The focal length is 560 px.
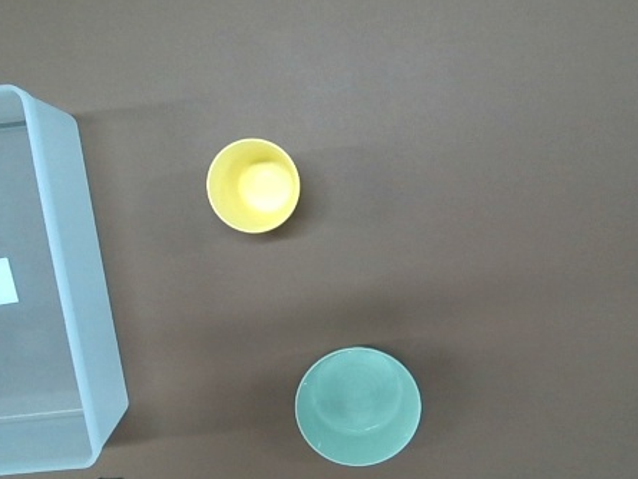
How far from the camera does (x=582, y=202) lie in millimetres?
535

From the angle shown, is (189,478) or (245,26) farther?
(189,478)

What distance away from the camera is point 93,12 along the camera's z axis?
1.737ft

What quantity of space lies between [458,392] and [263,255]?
243 mm

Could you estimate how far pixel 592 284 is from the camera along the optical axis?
54.3 cm

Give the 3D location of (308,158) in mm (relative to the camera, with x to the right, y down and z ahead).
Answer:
(-9, -77, 539)

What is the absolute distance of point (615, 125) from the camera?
1.729 feet

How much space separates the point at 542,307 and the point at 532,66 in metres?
0.231

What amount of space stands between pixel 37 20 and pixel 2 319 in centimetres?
29.2

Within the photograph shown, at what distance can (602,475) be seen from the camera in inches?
22.21

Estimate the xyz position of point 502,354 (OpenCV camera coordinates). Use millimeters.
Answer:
(186, 117, 553)

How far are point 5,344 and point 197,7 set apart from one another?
38.6 centimetres

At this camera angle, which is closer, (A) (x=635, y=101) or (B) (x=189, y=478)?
(A) (x=635, y=101)

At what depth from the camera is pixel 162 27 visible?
529 mm

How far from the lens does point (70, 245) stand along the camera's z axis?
18.87 inches

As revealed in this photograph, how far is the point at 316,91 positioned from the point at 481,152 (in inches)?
6.56

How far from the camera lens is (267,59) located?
20.86 inches

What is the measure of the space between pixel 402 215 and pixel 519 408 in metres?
0.235

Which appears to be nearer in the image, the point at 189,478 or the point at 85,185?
the point at 85,185

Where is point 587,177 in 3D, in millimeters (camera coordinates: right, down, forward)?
(258, -60, 533)

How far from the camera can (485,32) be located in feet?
1.711
